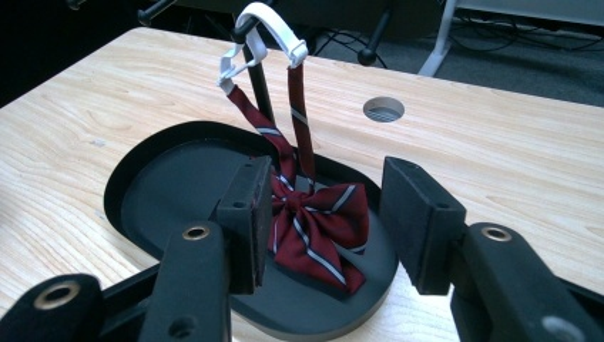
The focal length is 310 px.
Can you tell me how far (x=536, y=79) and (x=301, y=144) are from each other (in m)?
1.60

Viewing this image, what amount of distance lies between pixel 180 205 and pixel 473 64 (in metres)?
1.60

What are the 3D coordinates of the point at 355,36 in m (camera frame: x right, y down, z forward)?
(0.303, -0.756, 1.736)

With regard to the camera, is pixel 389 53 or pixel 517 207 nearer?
pixel 517 207

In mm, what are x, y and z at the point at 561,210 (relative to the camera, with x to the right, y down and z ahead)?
(229, 35, 270)

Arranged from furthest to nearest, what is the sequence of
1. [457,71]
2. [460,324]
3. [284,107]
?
[457,71] → [284,107] → [460,324]

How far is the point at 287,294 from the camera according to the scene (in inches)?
9.73

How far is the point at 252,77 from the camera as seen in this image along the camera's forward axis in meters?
0.25

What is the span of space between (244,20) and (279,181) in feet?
0.44

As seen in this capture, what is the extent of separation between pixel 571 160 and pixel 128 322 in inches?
15.27

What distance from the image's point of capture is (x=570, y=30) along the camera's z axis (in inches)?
60.59

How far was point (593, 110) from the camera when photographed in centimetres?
34.4

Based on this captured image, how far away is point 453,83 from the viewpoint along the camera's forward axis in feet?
1.32

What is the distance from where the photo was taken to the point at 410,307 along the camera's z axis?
232mm

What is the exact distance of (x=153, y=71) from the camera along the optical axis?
50.4cm

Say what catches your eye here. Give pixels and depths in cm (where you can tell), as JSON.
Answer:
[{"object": "dark red bow tie", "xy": [321, 220]}, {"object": "black oval tray", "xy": [163, 187], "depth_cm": 33.7}, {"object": "white clasp", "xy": [267, 23], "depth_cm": 16.5}]

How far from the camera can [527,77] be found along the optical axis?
54.44 inches

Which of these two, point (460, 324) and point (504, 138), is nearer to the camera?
point (460, 324)
